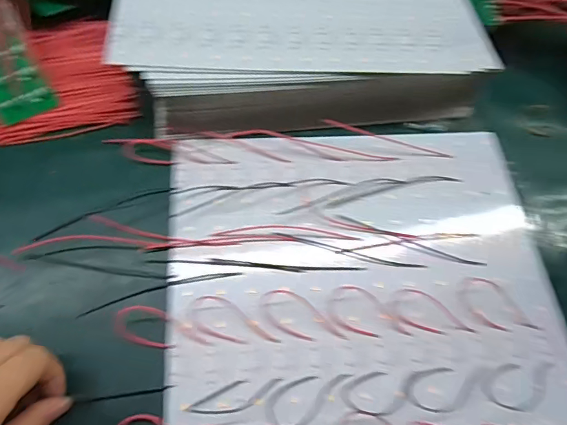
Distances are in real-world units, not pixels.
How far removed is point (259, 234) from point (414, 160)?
0.146 m

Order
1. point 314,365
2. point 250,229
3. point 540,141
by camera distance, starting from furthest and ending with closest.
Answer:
point 540,141 > point 250,229 > point 314,365

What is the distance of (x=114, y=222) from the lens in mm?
306

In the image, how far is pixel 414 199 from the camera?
1.103 ft

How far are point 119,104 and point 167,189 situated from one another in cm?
9.7

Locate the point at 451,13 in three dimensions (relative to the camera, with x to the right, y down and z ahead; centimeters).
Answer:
(14.0, -16.7, 34.2)

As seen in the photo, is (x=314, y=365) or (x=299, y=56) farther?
(x=299, y=56)

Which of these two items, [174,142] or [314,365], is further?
[174,142]

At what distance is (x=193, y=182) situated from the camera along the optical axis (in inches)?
12.62

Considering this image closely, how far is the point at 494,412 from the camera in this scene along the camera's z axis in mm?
281

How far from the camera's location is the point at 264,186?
0.327 m

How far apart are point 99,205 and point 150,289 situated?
0.082m

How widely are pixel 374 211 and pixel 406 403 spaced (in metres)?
0.132

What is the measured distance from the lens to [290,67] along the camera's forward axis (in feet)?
1.007

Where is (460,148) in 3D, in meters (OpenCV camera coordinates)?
(0.148, -0.055, 0.356)

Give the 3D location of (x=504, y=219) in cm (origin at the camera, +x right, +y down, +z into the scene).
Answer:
(17.4, 0.4, 34.2)

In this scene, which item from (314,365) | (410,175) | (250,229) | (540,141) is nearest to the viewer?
(314,365)

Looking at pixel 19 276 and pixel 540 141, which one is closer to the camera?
pixel 19 276

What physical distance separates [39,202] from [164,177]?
99 mm

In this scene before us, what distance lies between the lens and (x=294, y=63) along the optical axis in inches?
12.13

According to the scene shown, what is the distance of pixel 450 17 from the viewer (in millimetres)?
340

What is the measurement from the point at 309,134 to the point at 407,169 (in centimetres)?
8.6

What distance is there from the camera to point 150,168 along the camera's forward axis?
322 millimetres
